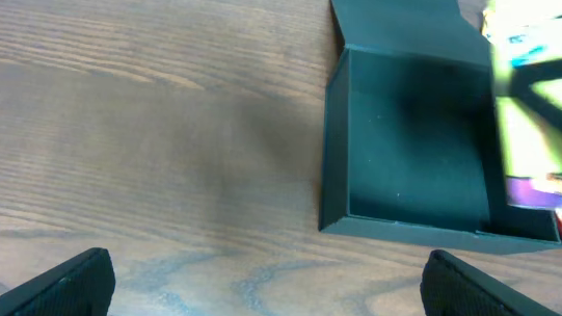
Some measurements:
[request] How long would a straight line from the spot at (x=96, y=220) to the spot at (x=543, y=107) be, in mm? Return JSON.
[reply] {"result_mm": 364}
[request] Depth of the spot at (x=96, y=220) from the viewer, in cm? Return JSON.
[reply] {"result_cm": 32.9}
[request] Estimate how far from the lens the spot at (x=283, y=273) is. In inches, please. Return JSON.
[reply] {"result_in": 13.3}
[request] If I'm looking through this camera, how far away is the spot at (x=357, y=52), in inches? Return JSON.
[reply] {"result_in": 14.1}
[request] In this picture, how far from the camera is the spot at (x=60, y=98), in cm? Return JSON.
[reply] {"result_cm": 36.9}
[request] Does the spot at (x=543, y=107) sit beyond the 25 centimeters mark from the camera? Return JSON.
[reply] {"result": false}
